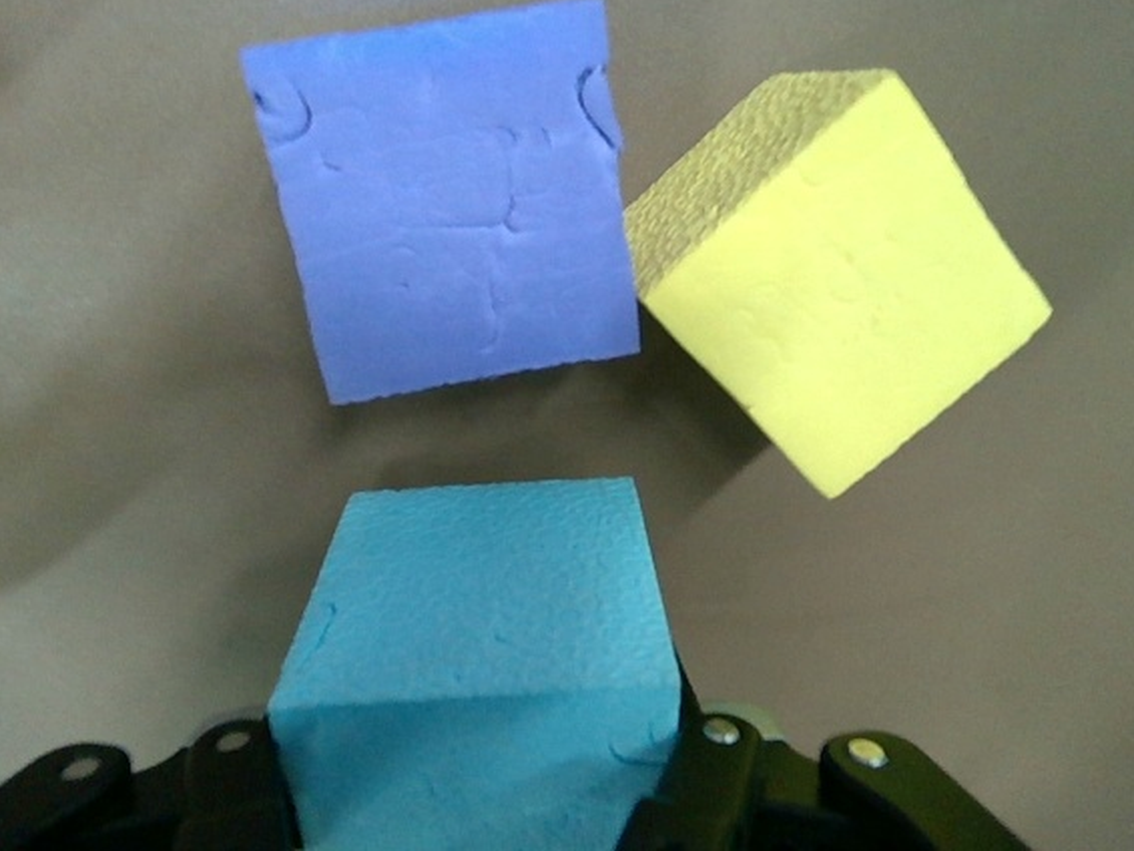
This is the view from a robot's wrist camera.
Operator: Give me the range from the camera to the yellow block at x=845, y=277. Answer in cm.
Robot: 14.5
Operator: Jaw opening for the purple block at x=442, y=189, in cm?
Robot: 5.7
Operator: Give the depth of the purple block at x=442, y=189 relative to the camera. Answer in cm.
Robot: 13.0
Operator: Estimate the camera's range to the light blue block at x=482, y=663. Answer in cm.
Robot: 11.2
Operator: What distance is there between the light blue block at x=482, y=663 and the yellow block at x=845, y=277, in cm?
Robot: 9.4
